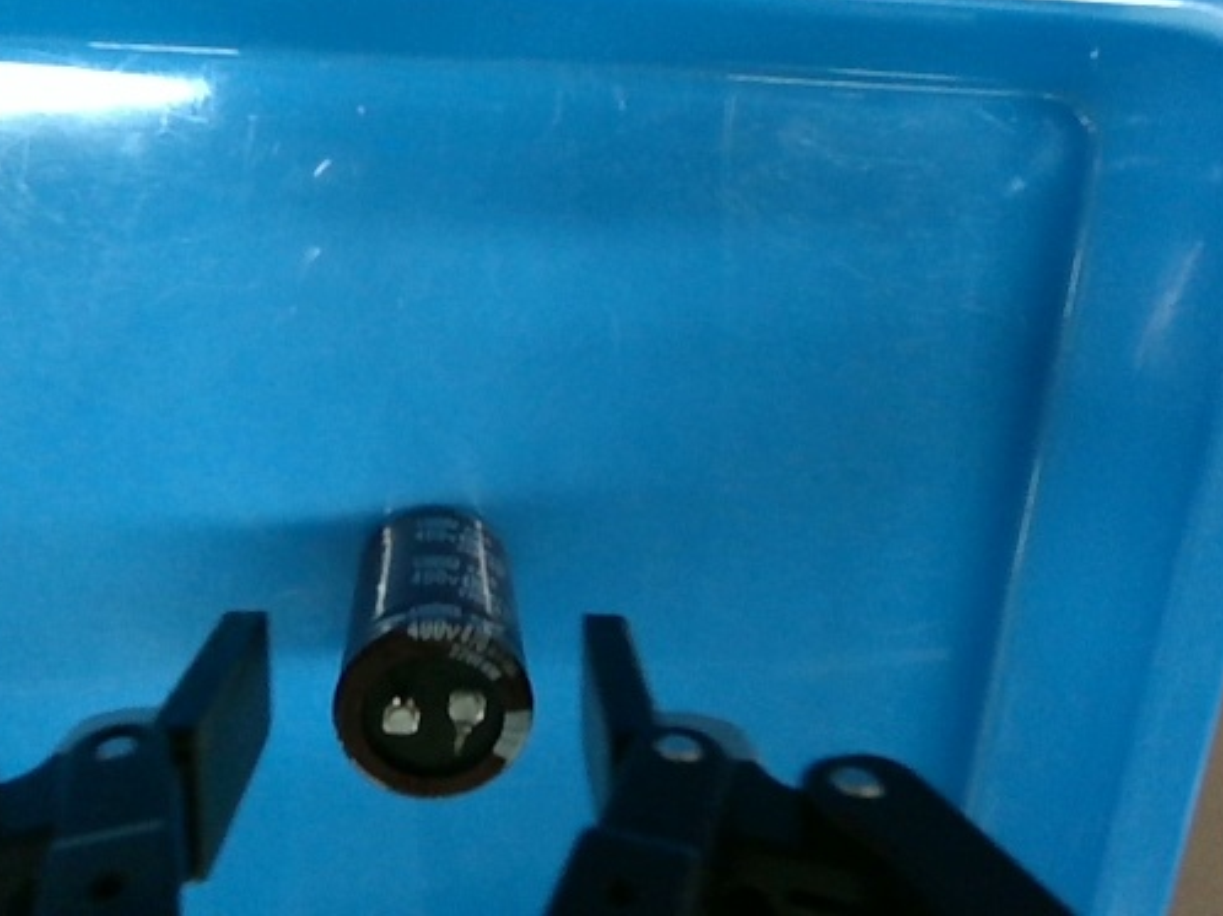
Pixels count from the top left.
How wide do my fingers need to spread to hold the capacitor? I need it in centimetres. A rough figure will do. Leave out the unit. 3
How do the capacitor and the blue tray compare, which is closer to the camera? capacitor
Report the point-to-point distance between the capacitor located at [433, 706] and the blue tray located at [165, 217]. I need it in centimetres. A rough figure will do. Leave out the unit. 9
